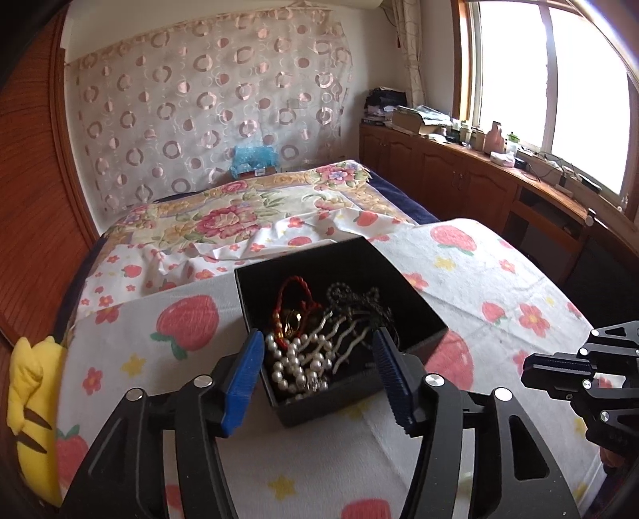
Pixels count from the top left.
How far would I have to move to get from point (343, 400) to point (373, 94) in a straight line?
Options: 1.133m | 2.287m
2.287m
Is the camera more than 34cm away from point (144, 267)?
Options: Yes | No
Yes
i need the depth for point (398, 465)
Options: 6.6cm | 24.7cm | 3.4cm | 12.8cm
12.8cm
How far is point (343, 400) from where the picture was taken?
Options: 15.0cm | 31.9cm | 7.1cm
15.0cm
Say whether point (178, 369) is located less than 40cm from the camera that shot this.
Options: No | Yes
Yes
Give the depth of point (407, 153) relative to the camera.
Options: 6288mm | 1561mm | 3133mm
1561mm
